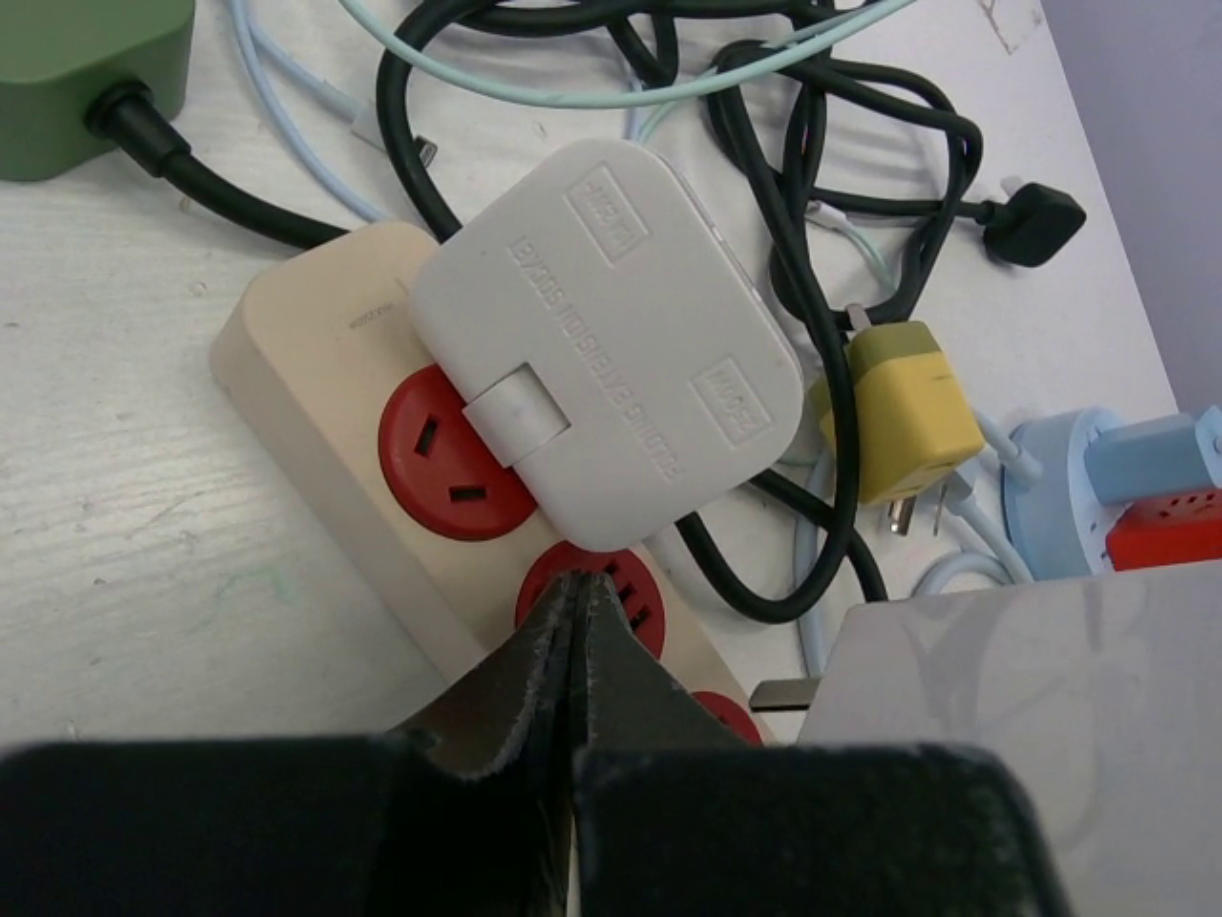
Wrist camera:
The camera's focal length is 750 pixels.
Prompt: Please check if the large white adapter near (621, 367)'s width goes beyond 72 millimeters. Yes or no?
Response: no

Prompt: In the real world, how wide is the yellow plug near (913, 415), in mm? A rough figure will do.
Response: 31

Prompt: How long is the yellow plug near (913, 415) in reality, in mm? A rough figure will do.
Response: 51

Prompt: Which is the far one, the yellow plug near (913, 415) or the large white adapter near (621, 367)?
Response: yellow plug

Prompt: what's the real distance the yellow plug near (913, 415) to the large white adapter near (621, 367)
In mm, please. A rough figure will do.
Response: 117

